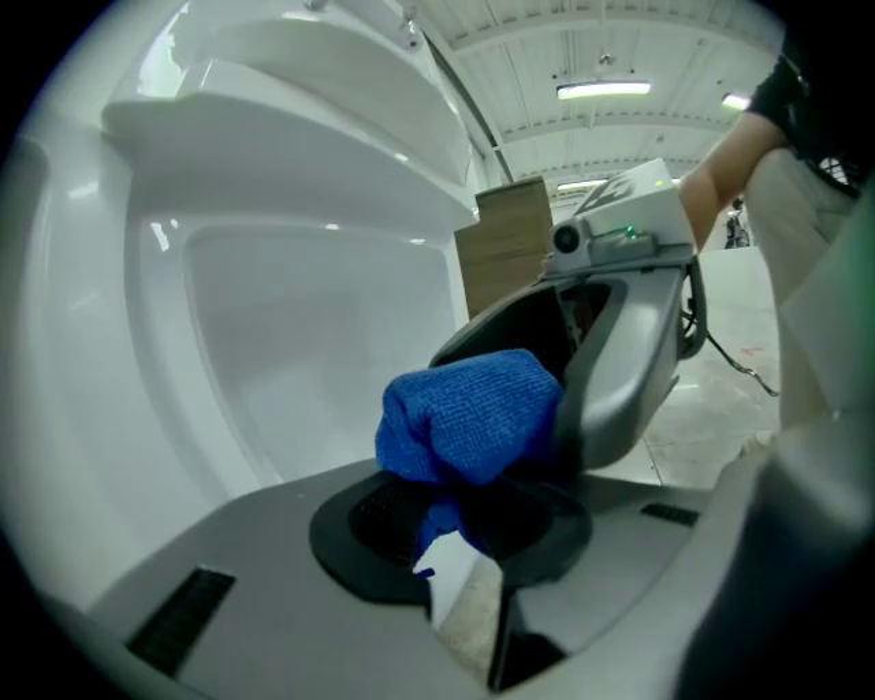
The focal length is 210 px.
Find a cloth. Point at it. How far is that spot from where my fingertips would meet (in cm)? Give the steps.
Where the fingertips would meet: pixel (454, 443), depth ~ 11.0 cm
Cloth: pixel (460, 421), depth ~ 7.1 cm
Forward = object depth - fingertip depth = 7.1 - 11.0 = -3.9 cm
Right of the fingertips ~ -0.1 cm
Down from the fingertips ~ -2.7 cm
Total distance = sqrt(forward**2 + right**2 + down**2) = sqrt((-3.9)**2 + (-0.1)**2 + (-2.7)**2) = 4.7 cm
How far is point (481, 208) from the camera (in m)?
0.798
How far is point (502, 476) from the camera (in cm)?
7.2
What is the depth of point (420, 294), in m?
0.259
